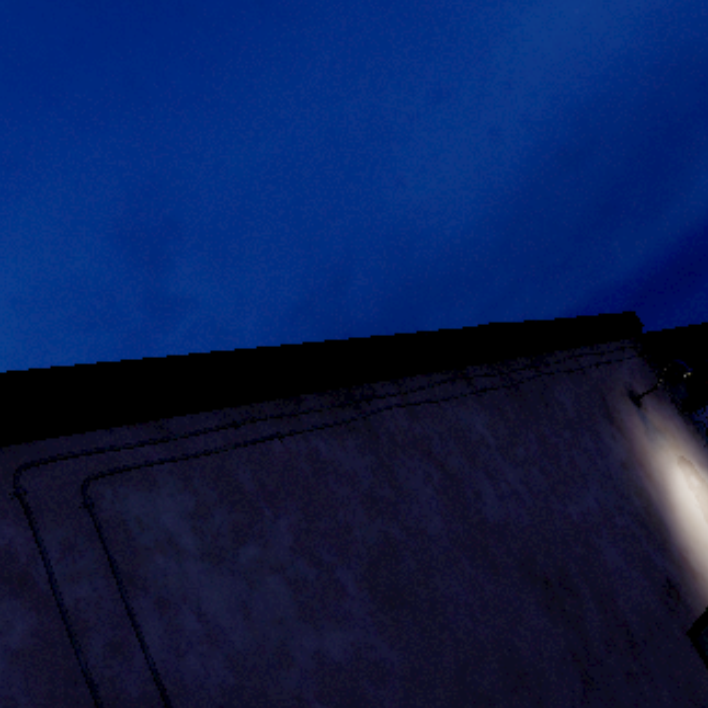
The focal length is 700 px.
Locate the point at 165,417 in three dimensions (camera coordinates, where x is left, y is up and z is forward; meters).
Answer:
(0.83, -0.30, 2.97)

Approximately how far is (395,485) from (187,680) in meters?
1.69

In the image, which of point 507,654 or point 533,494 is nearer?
point 507,654

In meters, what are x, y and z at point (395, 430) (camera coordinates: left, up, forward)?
(-0.22, -0.47, 4.04)

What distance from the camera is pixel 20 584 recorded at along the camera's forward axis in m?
2.17

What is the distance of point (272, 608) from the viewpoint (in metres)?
2.80

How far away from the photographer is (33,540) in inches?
90.2

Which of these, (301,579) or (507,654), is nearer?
(301,579)

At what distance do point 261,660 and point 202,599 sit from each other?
1.12 feet

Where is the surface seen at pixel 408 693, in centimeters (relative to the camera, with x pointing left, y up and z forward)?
(-24, -154, 303)

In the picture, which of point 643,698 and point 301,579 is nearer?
point 301,579

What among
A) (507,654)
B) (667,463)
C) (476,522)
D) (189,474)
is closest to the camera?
(189,474)

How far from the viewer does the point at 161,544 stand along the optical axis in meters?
2.62

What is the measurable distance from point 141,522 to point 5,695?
0.81 metres

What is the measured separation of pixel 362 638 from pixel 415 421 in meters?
1.50

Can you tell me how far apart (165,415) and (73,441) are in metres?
0.44

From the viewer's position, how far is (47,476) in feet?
8.07

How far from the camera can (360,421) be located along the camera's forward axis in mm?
3876

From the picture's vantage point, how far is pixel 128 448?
2.75m

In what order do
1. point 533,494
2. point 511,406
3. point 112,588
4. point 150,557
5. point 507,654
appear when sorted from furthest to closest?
point 511,406 > point 533,494 > point 507,654 > point 150,557 > point 112,588

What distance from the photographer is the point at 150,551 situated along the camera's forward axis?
8.42 feet

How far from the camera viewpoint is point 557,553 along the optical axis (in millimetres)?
4455

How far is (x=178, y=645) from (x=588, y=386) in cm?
460
